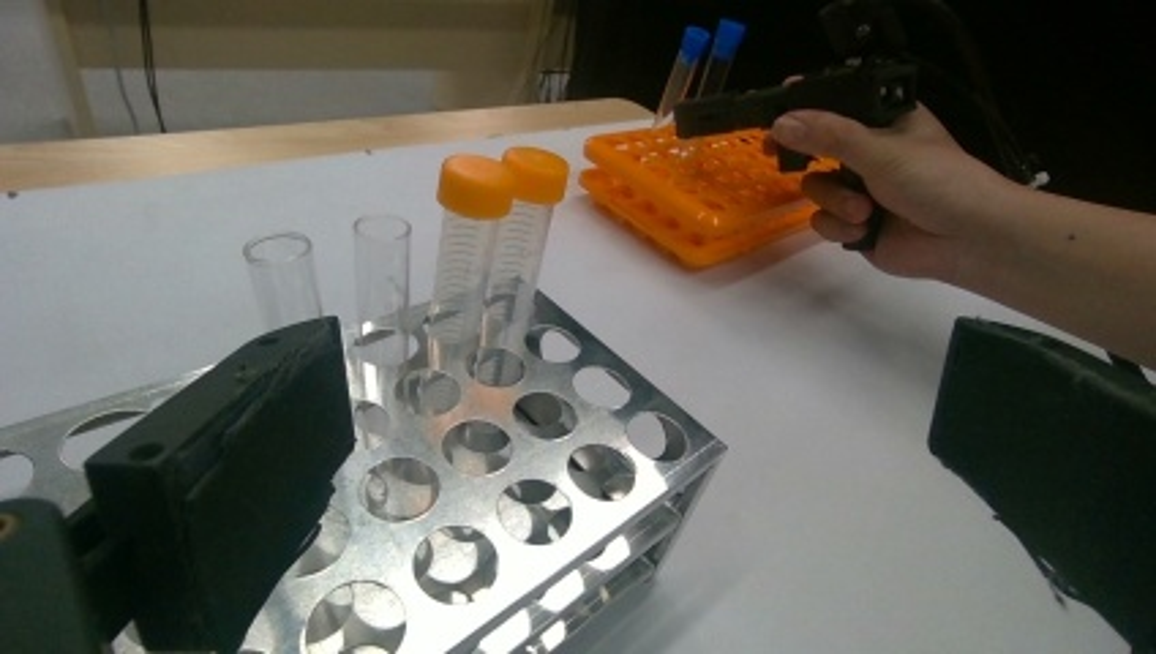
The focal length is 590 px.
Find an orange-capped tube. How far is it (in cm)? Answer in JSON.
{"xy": [541, 170], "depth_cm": 17.5}
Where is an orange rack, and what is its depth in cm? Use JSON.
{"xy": [699, 194], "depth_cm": 38.8}
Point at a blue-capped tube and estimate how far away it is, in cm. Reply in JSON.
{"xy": [696, 36], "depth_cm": 38.8}
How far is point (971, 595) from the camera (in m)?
0.248
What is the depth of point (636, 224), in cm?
40.9
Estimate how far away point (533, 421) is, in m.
0.177
